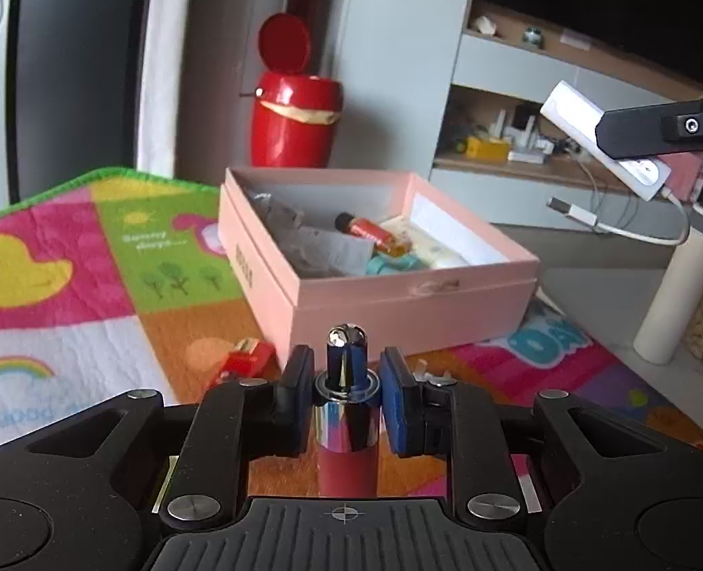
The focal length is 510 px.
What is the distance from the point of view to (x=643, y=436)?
0.247 ft

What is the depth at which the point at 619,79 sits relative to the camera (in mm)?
1949

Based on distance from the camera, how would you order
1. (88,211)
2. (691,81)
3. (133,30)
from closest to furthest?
(88,211)
(133,30)
(691,81)

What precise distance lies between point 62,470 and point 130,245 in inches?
15.26

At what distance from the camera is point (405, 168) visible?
190.0 cm

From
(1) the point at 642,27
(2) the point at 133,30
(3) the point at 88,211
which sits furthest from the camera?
(1) the point at 642,27

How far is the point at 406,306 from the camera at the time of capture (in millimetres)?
327

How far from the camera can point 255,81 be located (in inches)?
56.41

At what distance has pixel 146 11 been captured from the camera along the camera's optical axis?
3.427 feet

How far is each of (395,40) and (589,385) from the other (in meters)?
1.582

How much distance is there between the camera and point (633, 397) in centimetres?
34.0

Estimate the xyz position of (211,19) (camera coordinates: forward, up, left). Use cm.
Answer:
(128.5, 76.2, 40.8)

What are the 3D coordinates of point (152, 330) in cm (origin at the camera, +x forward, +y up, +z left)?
(32.6, -3.2, 13.4)

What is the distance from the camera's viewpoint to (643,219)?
7.664ft

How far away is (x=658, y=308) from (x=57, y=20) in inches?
54.45

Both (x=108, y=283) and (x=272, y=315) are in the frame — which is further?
(x=108, y=283)

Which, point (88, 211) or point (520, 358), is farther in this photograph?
point (88, 211)

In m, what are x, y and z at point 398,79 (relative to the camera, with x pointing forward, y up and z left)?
(1.710, 0.732, -0.170)

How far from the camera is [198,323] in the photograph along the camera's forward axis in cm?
34.5

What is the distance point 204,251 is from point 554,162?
7.319 feet

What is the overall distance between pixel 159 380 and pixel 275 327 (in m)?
0.081

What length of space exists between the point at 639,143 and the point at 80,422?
0.552ft
